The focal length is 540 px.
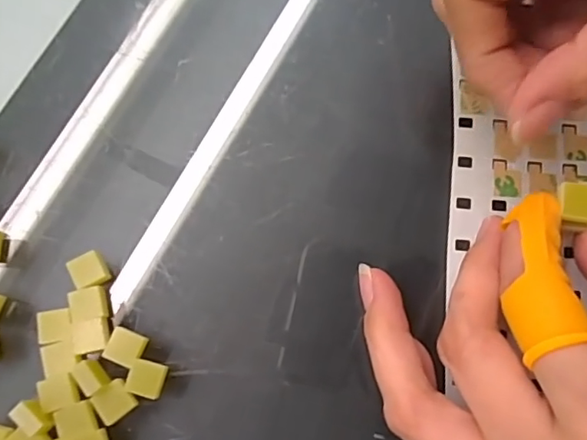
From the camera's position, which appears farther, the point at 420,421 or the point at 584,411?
the point at 420,421

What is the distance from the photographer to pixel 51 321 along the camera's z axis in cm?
17.4

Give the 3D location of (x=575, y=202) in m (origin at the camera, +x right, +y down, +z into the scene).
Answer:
(0.082, -0.005, 0.155)

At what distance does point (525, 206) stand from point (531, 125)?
24 mm

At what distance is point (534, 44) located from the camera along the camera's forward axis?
169 millimetres

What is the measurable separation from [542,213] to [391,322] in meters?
0.054

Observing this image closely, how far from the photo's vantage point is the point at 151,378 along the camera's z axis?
17.0 cm

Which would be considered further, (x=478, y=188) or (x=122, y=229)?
(x=122, y=229)

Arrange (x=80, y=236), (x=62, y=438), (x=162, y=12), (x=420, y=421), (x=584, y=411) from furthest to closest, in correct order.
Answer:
(x=80, y=236) > (x=162, y=12) > (x=62, y=438) > (x=420, y=421) > (x=584, y=411)

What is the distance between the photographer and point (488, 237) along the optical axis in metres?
0.164

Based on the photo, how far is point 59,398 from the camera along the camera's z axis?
16.9 cm

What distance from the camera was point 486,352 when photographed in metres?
0.139

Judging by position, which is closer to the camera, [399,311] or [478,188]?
[399,311]

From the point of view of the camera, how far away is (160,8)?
0.826 meters

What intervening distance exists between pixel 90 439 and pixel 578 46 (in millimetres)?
179

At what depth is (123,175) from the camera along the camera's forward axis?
0.982 meters

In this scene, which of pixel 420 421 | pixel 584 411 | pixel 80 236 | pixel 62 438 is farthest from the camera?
pixel 80 236

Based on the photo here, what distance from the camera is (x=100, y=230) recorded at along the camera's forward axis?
945 millimetres

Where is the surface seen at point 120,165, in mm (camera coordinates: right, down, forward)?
(-307, -96, 981)

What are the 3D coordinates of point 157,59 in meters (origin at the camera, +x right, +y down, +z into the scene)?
(-0.212, -0.250, 0.870)

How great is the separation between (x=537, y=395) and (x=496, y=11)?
0.335 feet

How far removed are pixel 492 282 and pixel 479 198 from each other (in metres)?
0.039

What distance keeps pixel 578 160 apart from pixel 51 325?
184 millimetres
